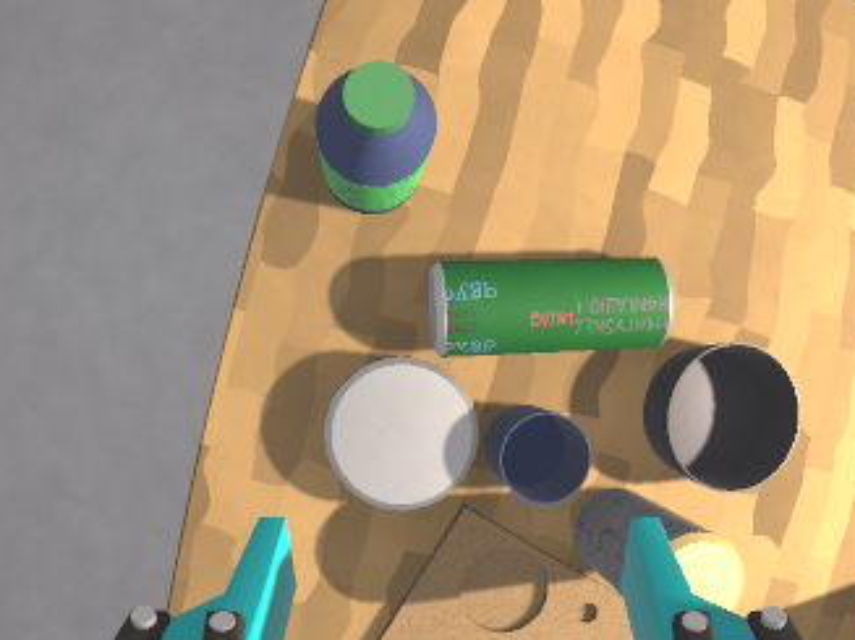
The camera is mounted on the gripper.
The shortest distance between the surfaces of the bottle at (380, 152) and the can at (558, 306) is 0.04 m.
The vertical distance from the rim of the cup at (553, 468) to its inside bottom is 0.05 m.
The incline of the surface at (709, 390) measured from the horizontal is 0 deg.
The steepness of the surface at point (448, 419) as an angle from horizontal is 0 deg.
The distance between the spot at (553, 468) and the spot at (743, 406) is 0.13 m.
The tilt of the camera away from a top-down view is 5 deg.
